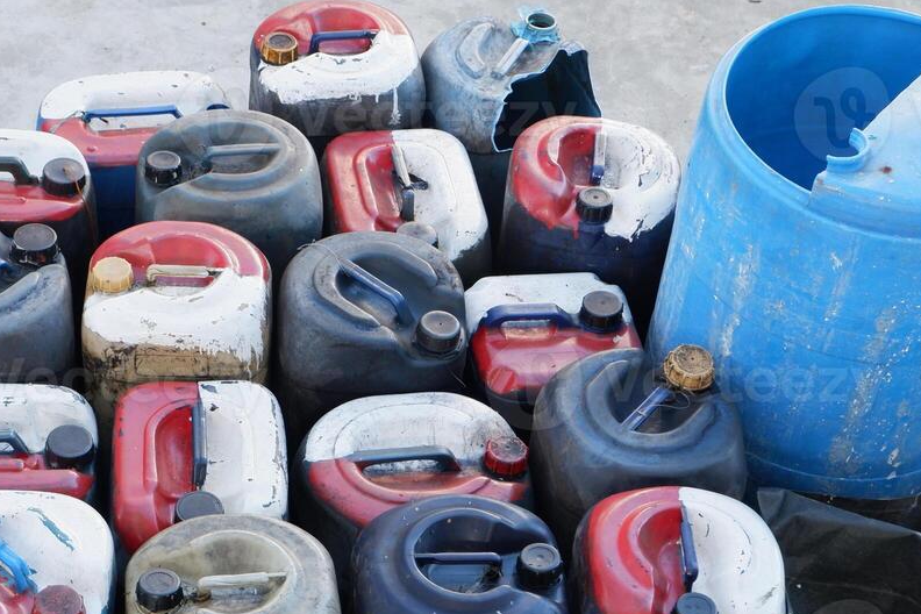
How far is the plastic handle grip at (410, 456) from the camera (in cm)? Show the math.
Endpoints: (345, 457), (456, 459)
Real size ~ 24.1 cm
Apparent size = sqrt((456 - 345)**2 + (459 - 457)**2) = 111 px
Focal length ~ 1600 px
Depth = focal length * real size / apparent size = 1600 * 24.1 / 111 = 347.4 cm
